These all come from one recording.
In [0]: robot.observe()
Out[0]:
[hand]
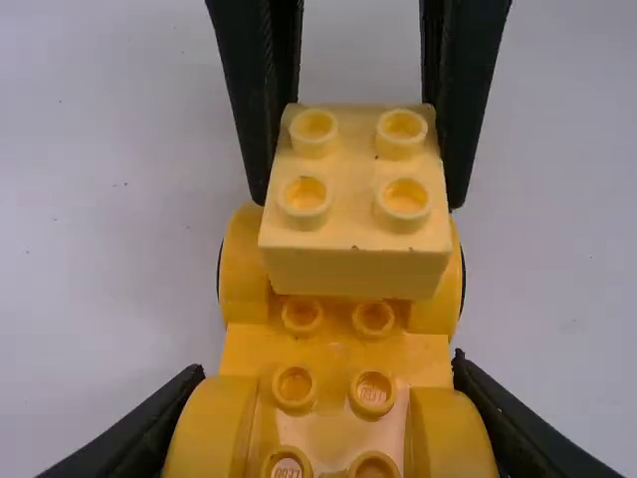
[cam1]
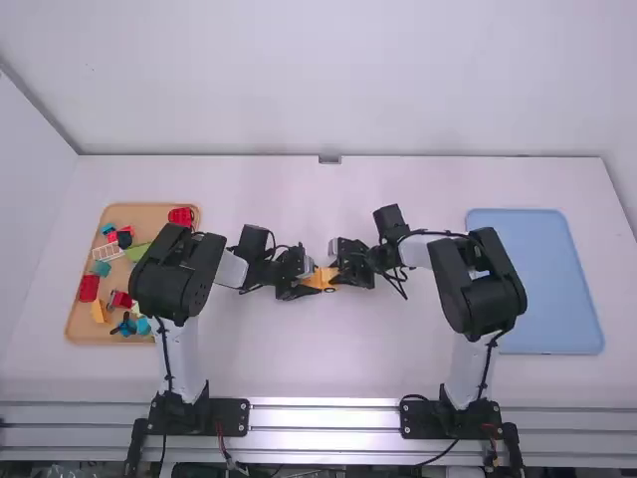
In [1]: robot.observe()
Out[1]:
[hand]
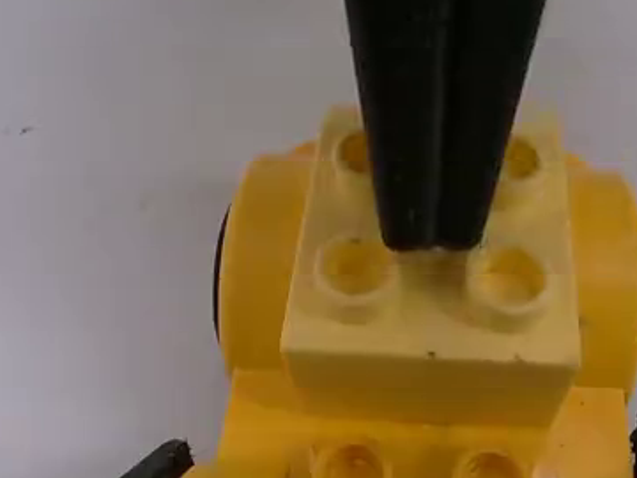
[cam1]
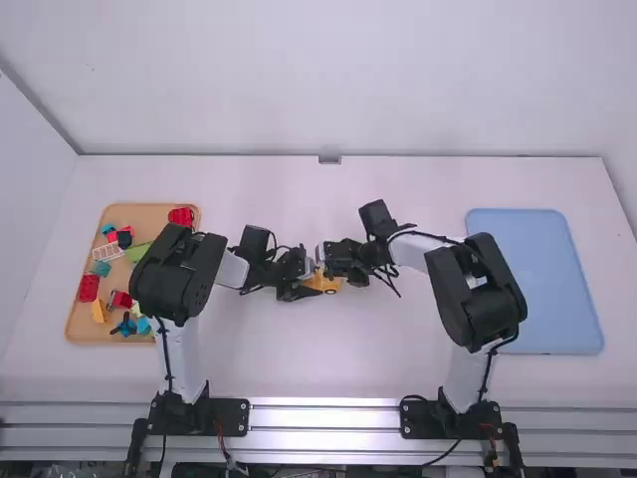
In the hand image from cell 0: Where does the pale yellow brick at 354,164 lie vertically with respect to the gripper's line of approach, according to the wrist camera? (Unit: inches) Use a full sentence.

In the tool frame, the up-or-down offset from the tool line to the pale yellow brick at 354,164 is 2.1in up.

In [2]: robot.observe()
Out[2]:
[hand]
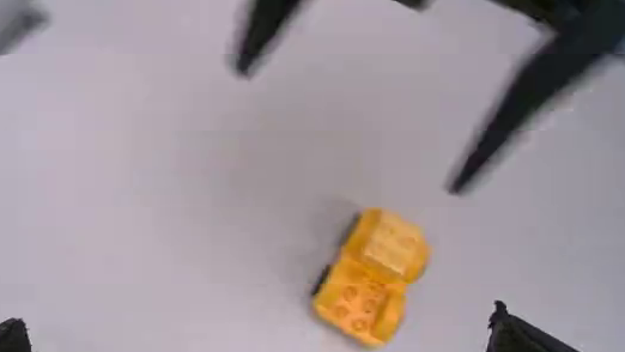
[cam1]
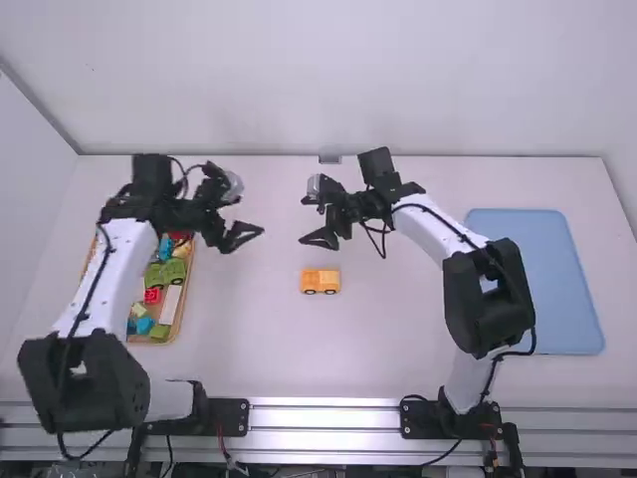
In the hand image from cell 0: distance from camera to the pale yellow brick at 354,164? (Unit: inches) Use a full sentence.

Along the camera's viewing axis, the pale yellow brick at 354,164 is 2.9in out.

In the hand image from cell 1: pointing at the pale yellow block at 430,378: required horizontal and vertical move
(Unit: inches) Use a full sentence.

In the wrist camera view, aligning the jaws with the pale yellow block at 430,378 takes a move of 0.1in right and 1.0in up.

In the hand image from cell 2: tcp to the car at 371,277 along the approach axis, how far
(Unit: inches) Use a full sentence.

The along-axis distance from the fingertips to the car at 371,277 works out to 7.7in.

